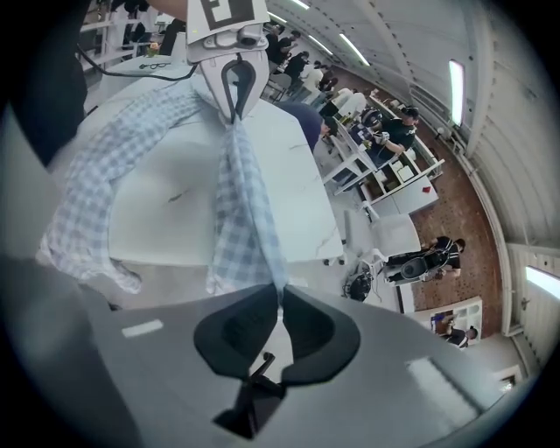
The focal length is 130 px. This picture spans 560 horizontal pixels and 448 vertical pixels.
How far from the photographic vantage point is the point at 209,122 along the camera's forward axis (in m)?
0.258

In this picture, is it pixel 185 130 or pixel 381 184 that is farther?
pixel 381 184

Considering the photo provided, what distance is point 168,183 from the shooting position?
0.534 feet

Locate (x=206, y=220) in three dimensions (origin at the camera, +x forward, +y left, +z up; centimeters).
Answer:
(17.9, 11.3, 0.0)

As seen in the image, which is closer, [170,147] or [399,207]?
[170,147]

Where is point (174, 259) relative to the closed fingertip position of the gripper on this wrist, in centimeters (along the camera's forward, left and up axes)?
(2.8, 13.0, 0.3)

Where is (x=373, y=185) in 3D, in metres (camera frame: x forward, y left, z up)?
(2.958, -2.301, 0.868)

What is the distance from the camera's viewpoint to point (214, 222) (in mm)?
185

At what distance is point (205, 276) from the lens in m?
0.739

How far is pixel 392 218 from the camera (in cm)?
117.8

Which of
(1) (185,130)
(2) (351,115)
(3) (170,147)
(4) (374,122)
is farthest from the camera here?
(2) (351,115)

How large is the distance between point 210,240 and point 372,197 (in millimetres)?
3676

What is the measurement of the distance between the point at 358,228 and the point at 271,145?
1164 mm

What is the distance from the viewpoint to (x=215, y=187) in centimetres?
20.8

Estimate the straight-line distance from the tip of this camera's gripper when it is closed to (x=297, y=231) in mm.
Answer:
169

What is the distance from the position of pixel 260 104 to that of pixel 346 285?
5.833 feet

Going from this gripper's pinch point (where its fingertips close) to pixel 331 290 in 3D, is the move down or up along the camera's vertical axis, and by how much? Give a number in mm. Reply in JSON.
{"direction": "down", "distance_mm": 708}

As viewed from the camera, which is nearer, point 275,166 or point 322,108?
point 275,166

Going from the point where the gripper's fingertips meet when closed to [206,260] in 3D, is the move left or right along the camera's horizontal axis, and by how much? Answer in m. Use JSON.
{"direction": "left", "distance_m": 0.096}

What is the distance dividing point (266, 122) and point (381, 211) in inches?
120.84

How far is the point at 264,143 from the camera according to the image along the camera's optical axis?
1.115 feet

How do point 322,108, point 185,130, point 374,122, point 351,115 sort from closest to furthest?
point 185,130 < point 374,122 < point 351,115 < point 322,108

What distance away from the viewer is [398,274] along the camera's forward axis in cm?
194.3

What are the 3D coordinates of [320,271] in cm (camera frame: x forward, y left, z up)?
(130.0, -38.9, -54.4)

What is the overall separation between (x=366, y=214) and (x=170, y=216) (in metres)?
3.265

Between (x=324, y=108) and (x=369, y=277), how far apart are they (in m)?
4.991

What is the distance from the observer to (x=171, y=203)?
0.156m
